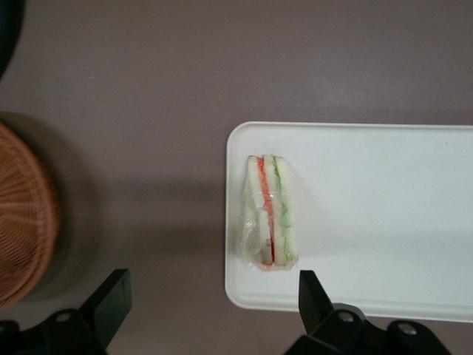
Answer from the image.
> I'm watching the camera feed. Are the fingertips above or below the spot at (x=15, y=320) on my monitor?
In the 2D image, the fingertips are above the spot at (x=15, y=320).
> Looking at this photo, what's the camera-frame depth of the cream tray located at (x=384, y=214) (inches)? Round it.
Somewhere near 15 inches.
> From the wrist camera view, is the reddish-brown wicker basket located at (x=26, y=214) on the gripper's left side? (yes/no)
Yes
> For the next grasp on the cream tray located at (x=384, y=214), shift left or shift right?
Right, no doubt.
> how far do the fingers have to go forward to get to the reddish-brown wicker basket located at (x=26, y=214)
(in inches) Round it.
That'd be 10 inches.
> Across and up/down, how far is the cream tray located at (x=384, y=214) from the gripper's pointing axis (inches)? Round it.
The gripper should go 8 inches to the right and 1 inch down.
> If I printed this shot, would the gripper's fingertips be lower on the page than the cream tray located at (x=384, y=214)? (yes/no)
Yes.
